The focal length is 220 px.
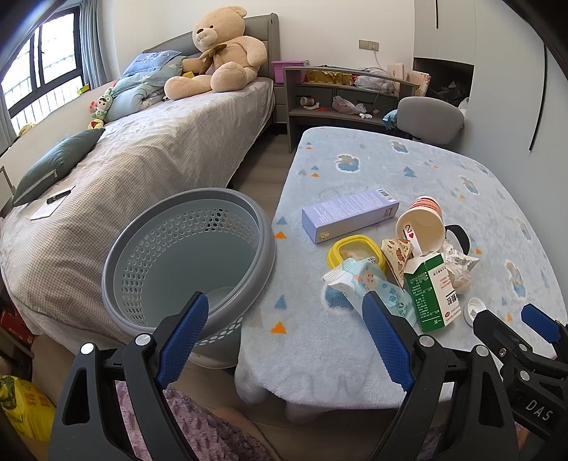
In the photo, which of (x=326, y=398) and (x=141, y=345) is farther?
(x=326, y=398)

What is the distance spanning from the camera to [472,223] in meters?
0.313

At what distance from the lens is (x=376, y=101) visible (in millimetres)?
1252

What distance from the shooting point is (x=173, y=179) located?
0.606m

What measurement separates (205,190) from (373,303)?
12.84 inches

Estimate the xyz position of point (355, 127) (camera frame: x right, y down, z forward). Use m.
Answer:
(0.459, -0.745, 1.229)

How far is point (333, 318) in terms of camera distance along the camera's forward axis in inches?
8.73

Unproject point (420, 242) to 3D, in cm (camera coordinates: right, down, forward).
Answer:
(18.8, 0.0, 26.2)

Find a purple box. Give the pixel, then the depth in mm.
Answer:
(349, 214), 284 mm

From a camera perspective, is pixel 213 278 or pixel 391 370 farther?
pixel 213 278

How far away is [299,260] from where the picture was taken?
0.276 m

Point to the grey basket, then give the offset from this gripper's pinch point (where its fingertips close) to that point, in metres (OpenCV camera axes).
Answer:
(191, 255), offset (-0.191, -0.008, 0.289)

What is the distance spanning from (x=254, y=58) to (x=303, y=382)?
1644 mm

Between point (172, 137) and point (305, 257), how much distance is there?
1.962 ft

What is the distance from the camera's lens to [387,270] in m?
0.260

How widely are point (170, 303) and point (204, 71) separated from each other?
1609 mm

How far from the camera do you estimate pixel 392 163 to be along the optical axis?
1.479 feet

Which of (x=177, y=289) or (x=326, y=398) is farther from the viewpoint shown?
(x=177, y=289)

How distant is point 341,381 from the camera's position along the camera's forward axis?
17.5 centimetres

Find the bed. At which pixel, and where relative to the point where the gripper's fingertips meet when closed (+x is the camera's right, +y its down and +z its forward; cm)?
(142, 156), offset (-39.5, -27.2, 34.3)
